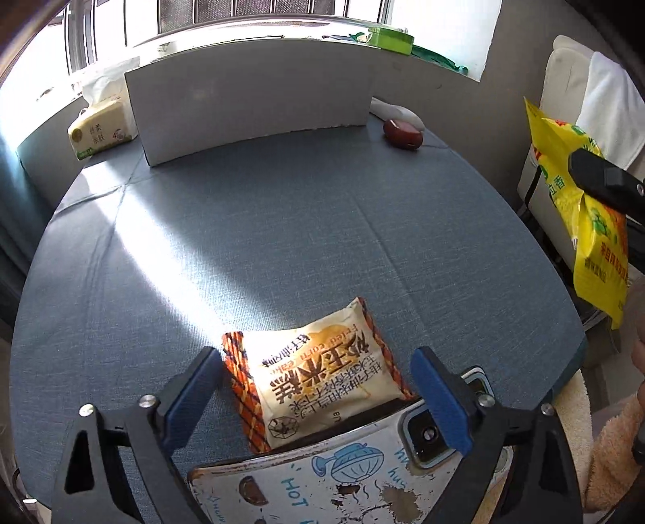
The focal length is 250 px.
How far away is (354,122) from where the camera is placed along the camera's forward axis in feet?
0.93

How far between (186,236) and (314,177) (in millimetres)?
118

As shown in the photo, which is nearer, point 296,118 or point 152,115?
point 152,115

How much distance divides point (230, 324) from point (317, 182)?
13.9 cm

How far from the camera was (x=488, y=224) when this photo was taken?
20.1 centimetres

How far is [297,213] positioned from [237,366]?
0.12m

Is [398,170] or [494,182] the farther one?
[494,182]

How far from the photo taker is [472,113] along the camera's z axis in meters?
0.48

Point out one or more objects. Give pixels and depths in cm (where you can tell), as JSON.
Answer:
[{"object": "red oval case", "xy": [402, 134], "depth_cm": 24.8}, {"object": "tissue pack", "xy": [101, 129]}, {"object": "cartoon case", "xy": [347, 480], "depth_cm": 8.0}]

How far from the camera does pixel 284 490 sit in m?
0.08

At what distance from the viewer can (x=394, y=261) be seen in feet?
0.53

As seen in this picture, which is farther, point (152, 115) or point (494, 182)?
point (494, 182)

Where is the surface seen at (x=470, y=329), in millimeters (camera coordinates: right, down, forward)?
(99, 33, 137)

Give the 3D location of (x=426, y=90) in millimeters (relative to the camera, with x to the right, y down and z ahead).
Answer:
(259, -451, 423)

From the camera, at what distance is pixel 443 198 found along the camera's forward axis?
213 mm

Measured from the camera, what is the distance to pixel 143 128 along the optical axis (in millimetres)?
171

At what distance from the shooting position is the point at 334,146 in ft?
0.81

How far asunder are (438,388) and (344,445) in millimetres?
47
